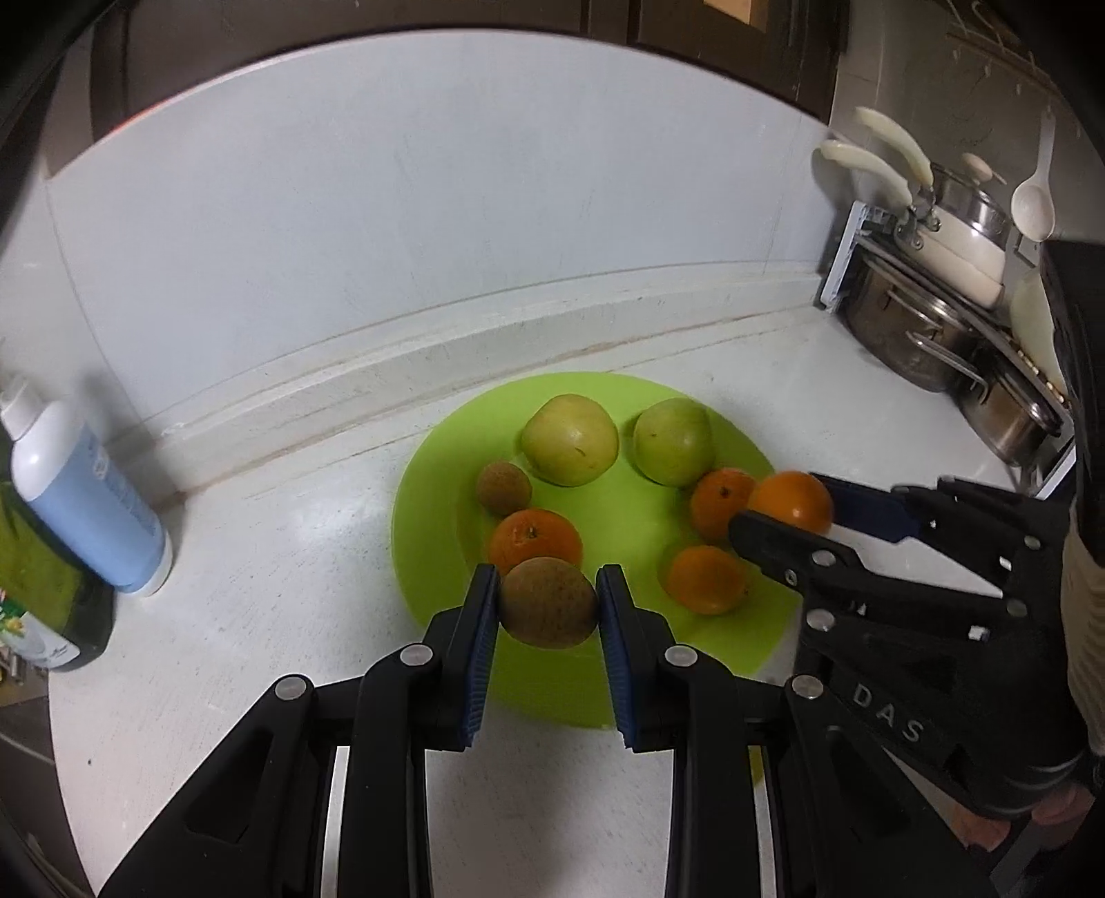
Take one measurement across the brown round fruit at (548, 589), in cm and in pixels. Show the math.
Actual size ≈ 2.3 cm
Edges: (548, 557), (548, 648)
Apparent size = 648 − 557 = 91 px
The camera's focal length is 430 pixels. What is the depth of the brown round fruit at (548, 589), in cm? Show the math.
Distance = focal length × actual size / apparent size = 430 × 2.3 / 91 = 10.9 cm
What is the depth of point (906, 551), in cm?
22.1
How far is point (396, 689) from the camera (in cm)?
6.4
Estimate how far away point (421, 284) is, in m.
0.246
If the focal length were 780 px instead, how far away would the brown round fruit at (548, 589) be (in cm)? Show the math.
Distance = focal length × actual size / apparent size = 780 × 2.3 / 91 = 19.7 cm
